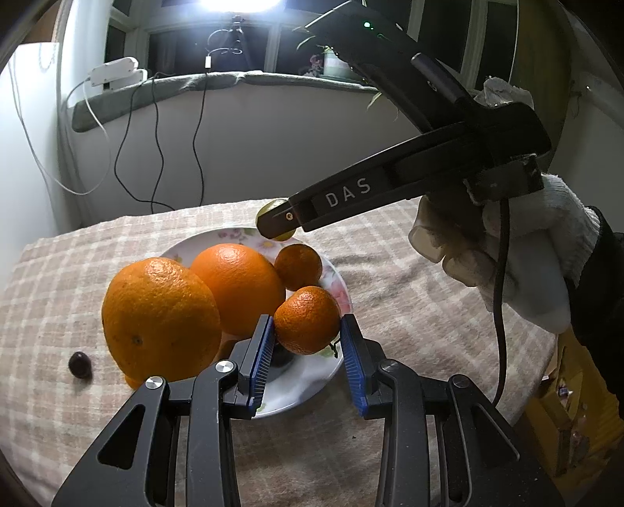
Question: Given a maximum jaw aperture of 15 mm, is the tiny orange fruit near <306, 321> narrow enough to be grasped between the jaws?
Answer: no

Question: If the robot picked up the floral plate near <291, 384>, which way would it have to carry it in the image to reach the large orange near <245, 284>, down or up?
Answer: up

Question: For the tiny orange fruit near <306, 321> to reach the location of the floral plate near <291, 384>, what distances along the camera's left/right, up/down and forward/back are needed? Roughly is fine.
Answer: left by 10 mm, down by 51 mm and forward by 29 mm

